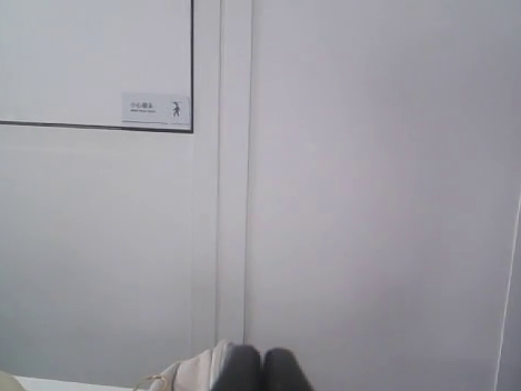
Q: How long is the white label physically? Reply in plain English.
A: The length of the white label is about 14.7 centimeters.
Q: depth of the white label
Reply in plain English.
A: The camera sees the white label at a depth of 115.4 centimeters.
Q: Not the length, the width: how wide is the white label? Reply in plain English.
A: The estimated width of the white label is 6.6 centimeters.
